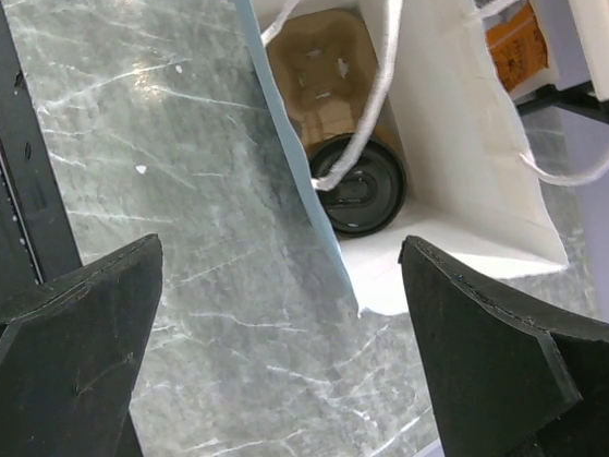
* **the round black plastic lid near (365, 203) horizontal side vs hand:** Right
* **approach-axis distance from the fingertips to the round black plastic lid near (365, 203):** 134 millimeters
